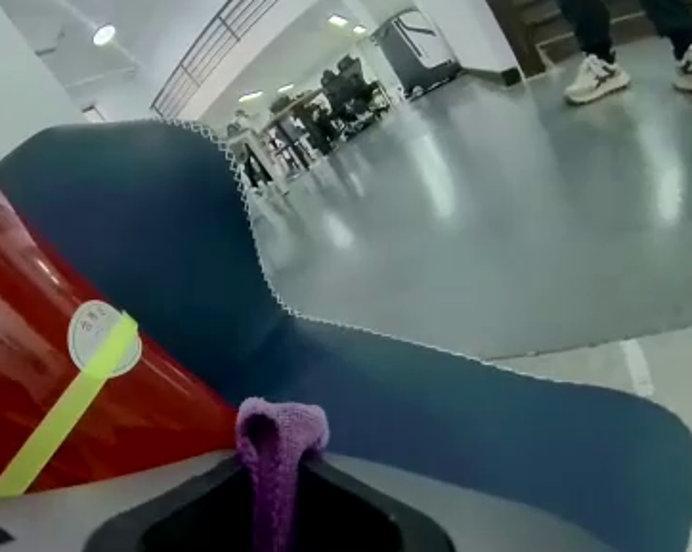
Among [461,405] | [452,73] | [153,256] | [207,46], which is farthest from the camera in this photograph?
[207,46]

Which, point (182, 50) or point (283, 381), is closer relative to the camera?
point (283, 381)

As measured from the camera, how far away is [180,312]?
0.261 m

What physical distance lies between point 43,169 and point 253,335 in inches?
11.94

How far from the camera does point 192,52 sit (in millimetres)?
4400

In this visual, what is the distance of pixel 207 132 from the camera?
0.272 m

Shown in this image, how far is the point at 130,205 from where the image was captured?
0.231 meters

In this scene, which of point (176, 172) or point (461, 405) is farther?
point (176, 172)

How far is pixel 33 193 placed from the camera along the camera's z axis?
18.9cm

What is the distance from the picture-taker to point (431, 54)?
294.9 cm

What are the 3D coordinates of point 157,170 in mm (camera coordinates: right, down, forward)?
(-180, -110, 242)

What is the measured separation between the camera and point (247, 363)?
30.0cm

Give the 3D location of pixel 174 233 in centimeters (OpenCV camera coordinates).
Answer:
(-16.7, -4.6, 25.5)

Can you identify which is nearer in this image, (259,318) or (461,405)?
(461,405)

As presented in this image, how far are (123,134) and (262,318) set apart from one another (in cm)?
25.3

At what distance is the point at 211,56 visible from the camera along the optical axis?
447.6 cm

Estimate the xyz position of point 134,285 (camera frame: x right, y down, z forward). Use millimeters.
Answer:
(-204, 5, 235)

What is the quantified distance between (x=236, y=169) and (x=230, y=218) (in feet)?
0.178

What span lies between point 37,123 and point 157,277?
343 mm

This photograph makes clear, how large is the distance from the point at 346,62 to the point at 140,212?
455.9cm

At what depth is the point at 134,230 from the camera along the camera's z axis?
0.766 feet

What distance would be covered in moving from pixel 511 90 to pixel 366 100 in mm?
2806

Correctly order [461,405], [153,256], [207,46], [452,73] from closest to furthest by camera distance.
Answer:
1. [461,405]
2. [153,256]
3. [452,73]
4. [207,46]
